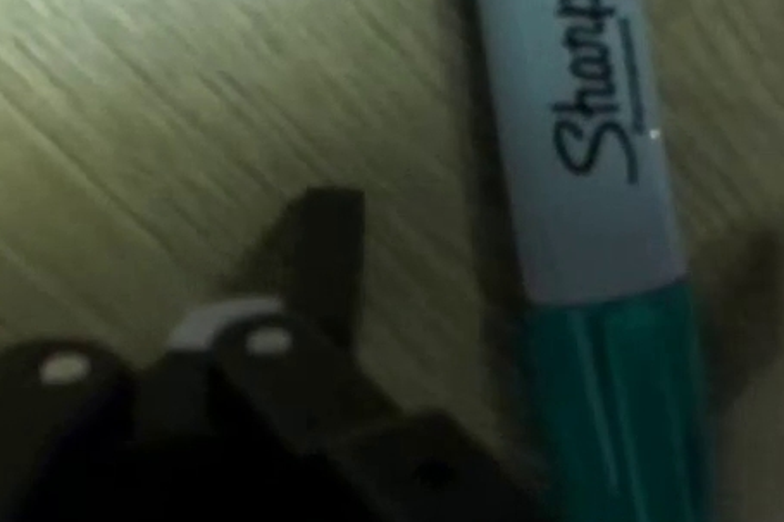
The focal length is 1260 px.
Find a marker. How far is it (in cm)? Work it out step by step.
Pixel: (614, 329)
Edge pixels: (490, 79), (650, 56)
Apparent size = √((650 - 490)² + (79 - 56)²) = 162 px
True size ≈ 2.1 cm
Depth = focal length × true size / apparent size = 1260 × 2.1 / 162 = 16.3 cm
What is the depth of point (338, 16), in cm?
16.8
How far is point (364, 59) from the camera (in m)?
0.169
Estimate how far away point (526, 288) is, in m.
0.171
